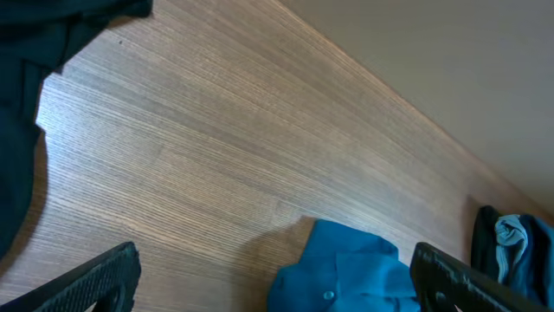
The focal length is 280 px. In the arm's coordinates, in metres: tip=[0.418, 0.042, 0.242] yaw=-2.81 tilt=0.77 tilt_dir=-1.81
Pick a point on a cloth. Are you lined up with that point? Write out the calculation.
Cloth: at (349, 276)
Where the gripper would land, going straight down: (171, 219)
Gap right in the picture ≈ 0.189 m
Gap up in the picture ≈ -0.064 m
Picture right, in the arm's axes = (cos(yaw), sin(yaw)) = (cos(-2.81), sin(-2.81)) = (-0.946, -0.326)
Picture up, in the arm's axes = (-sin(yaw), cos(yaw)) = (0.326, -0.946)
Move = gap right * picture right + gap up * picture up = 0.189 * (-0.946, -0.326) + (-0.064) * (0.326, -0.946) = (-0.200, -0.001) m
New position = tip + move = (0.418, 0.042) + (-0.200, -0.001) = (0.218, 0.041) m
Distance to move = sqrt((-0.200)^2 + (-0.001)^2) = 0.200 m
Lined up (within 0.02 m)? 0.200 >= 0.02, so no
